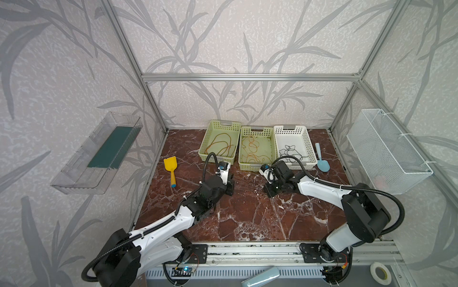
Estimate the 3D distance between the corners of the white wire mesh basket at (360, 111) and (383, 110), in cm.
9.5
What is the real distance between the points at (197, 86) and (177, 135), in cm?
37.3
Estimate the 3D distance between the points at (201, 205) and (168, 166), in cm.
50.5
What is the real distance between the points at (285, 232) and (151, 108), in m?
1.03
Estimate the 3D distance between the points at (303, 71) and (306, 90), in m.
0.13
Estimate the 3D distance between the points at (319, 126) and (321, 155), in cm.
29.5
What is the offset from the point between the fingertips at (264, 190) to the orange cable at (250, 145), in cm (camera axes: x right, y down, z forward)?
-5.5, -22.9, 23.9
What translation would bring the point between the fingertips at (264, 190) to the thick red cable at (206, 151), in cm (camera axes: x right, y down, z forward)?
-33.6, -19.0, 19.4
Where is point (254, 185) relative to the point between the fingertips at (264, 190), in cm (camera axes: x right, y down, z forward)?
-4.4, -0.7, 6.4
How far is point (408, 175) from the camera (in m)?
0.60
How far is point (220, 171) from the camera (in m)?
0.69
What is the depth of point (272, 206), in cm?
88.9
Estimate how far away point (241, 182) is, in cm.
97.5
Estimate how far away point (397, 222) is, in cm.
45.6
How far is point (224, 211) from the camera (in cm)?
87.1
